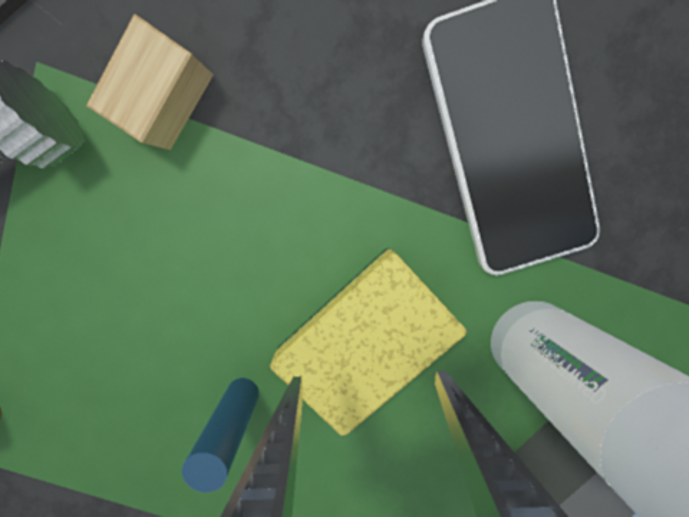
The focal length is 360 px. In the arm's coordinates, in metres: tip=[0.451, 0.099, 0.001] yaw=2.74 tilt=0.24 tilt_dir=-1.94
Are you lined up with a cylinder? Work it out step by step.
Cylinder: at (221, 437)
Spot straight below the gripper: (360, 323)
Offset right in the picture ≈ -0.071 m
Offset up in the picture ≈ -0.045 m
Picture right, in the arm's axes = (cos(yaw), sin(yaw)) = (cos(2.74), sin(2.74)) = (-0.920, 0.391)
Picture up, in the arm's axes = (-sin(yaw), cos(yaw)) = (-0.391, -0.920)
Move = offset right × picture right + offset up × picture up = -0.071 × (-0.920, 0.391) + (-0.045) × (-0.391, -0.920) = (0.083, 0.014) m
New position = tip + move = (0.451, 0.099) + (0.083, 0.014) = (0.534, 0.113) m
Distance to move = √(0.083² + 0.014²) = 0.084 m
Lined up (within 0.02 m)? 0.084 ≥ 0.02, so no
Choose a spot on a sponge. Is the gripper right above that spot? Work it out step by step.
Sponge: at (366, 342)
Spot straight below the gripper: (360, 323)
Offset right in the picture ≈ 0.004 m
Offset up in the picture ≈ -0.011 m
Picture right, in the arm's axes = (cos(yaw), sin(yaw)) = (cos(2.74), sin(2.74)) = (-0.920, 0.391)
Picture up, in the arm's axes = (-sin(yaw), cos(yaw)) = (-0.391, -0.920)
Move = offset right × picture right + offset up × picture up = 0.004 × (-0.920, 0.391) + (-0.011) × (-0.391, -0.920) = (0.001, 0.012) m
New position = tip + move = (0.451, 0.099) + (0.001, 0.012) = (0.452, 0.111) m
Distance to move = √(0.001² + 0.012²) = 0.012 m
Lined up (within 0.02 m)? 0.012 < 0.02, so yes
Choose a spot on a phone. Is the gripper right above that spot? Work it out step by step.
Phone: at (513, 131)
Spot straight below the gripper: (360, 323)
Offset right in the picture ≈ 0.087 m
Offset up in the picture ≈ 0.101 m
Picture right, in the arm's axes = (cos(yaw), sin(yaw)) = (cos(2.74), sin(2.74)) = (-0.920, 0.391)
Picture up, in the arm's axes = (-sin(yaw), cos(yaw)) = (-0.391, -0.920)
Move = offset right × picture right + offset up × picture up = 0.087 × (-0.920, 0.391) + 0.101 × (-0.391, -0.920) = (-0.120, -0.059) m
New position = tip + move = (0.451, 0.099) + (-0.120, -0.059) = (0.331, 0.040) m
Distance to move = √((-0.120)² + (-0.059)²) = 0.134 m
Lined up (within 0.02 m)? 0.134 ≥ 0.02, so no
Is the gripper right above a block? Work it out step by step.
Block: at (570, 476)
Spot straight below the gripper: (360, 323)
Offset right in the picture ≈ 0.117 m
Offset up in the picture ≈ -0.091 m
Picture right, in the arm's axes = (cos(yaw), sin(yaw)) = (cos(2.74), sin(2.74)) = (-0.920, 0.391)
Picture up, in the arm's axes = (-sin(yaw), cos(yaw)) = (-0.391, -0.920)
Move = offset right × picture right + offset up × picture up = 0.117 × (-0.920, 0.391) + (-0.091) × (-0.391, -0.920) = (-0.072, 0.129) m
New position = tip + move = (0.451, 0.099) + (-0.072, 0.129) = (0.379, 0.228) m
Distance to move = √((-0.072)² + 0.129²) = 0.148 m
Lined up (within 0.02 m)? 0.148 ≥ 0.02, so no
